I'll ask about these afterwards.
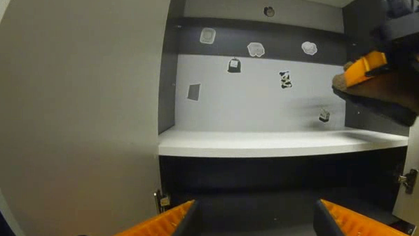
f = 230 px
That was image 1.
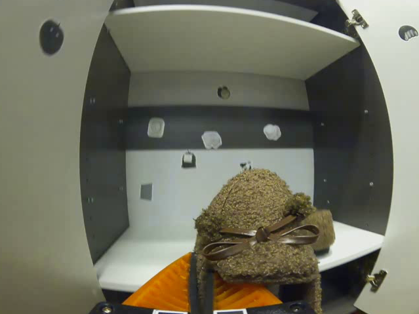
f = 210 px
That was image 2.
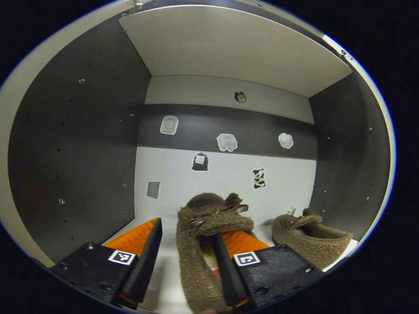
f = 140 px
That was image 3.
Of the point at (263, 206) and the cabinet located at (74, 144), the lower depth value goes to the cabinet located at (74, 144).
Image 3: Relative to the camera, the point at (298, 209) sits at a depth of thirty-two centimetres.
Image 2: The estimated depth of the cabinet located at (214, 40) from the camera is thirty-six centimetres.
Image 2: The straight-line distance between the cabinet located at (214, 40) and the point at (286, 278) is forty-three centimetres.
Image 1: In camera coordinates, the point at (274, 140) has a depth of thirty-seven centimetres.
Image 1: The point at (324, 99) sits fifty-seven centimetres from the camera.
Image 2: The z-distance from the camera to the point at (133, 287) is nineteen centimetres.
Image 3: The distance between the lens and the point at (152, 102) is twenty-eight centimetres.
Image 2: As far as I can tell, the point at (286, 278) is ten centimetres from the camera.
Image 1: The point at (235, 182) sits fifty-five centimetres from the camera.
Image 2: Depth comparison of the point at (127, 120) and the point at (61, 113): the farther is the point at (127, 120).
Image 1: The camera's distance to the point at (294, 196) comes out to forty-seven centimetres.
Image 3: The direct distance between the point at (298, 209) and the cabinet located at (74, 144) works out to fifty-one centimetres.
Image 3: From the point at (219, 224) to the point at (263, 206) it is twenty-four centimetres.
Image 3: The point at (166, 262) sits fifteen centimetres from the camera.
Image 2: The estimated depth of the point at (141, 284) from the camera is twenty centimetres.
